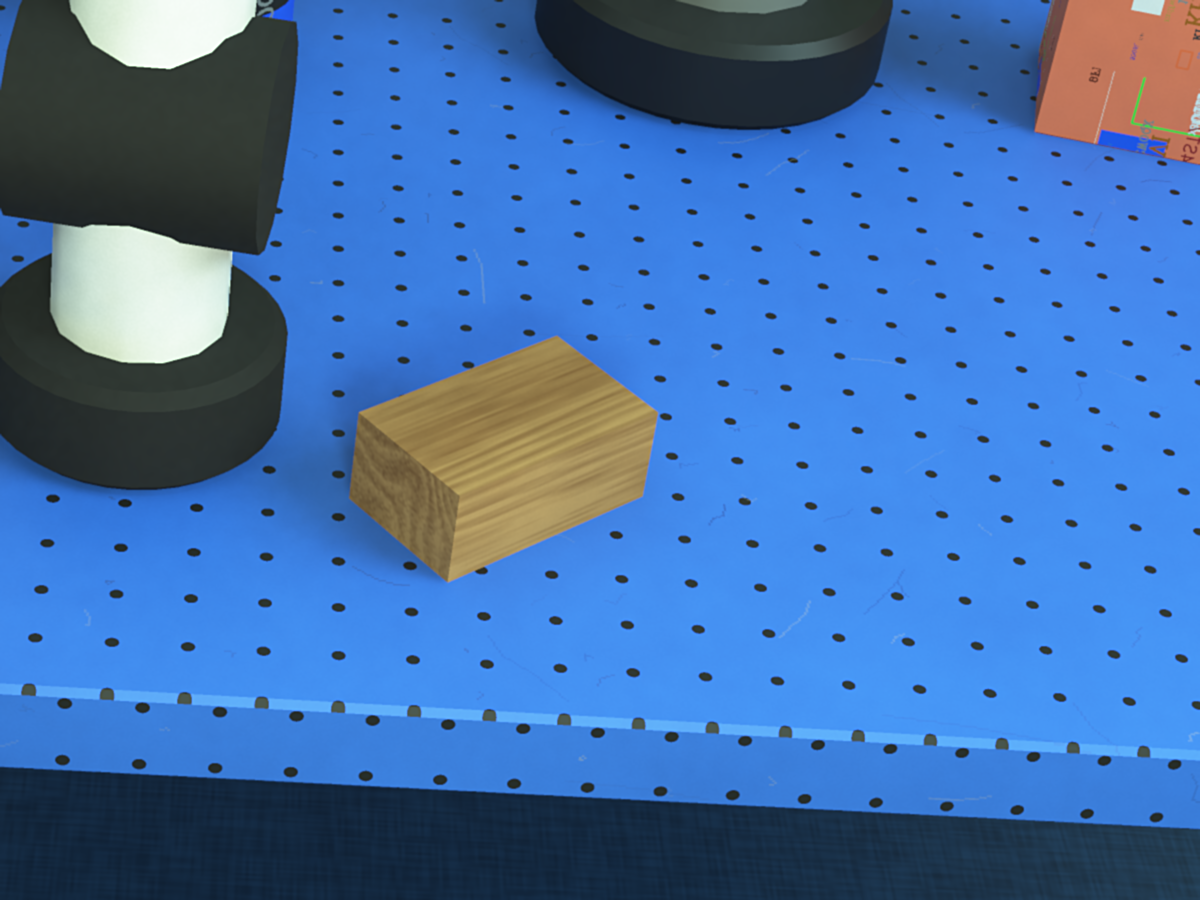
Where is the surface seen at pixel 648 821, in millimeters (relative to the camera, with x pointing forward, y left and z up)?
(1671, -28, -213)

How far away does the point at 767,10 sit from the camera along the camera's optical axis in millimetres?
1059

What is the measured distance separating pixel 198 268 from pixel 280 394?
5.7 cm

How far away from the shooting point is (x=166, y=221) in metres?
0.797

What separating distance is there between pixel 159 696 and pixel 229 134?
0.497 ft

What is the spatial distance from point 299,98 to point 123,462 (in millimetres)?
242

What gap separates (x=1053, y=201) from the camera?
104.9cm

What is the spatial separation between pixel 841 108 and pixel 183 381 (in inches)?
13.30

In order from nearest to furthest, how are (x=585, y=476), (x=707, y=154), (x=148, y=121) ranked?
(x=148, y=121), (x=585, y=476), (x=707, y=154)

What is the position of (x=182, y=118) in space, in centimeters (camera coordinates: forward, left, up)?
(78.1, 11.2, 8.9)

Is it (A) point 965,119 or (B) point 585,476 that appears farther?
(A) point 965,119

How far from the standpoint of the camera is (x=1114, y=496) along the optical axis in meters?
0.908

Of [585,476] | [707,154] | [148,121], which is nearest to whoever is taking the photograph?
[148,121]

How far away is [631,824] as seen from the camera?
1.667m

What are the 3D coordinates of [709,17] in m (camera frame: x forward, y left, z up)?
(1.051, -0.040, 0.156)

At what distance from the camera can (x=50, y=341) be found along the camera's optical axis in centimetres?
83.5

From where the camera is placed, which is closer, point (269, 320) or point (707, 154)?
point (269, 320)

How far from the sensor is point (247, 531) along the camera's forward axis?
834 mm

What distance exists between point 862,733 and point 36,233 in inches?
12.83

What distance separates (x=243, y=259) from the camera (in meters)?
0.946

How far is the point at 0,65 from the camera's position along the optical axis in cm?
102.3

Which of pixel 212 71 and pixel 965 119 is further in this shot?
pixel 965 119

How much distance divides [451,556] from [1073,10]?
1.214 ft
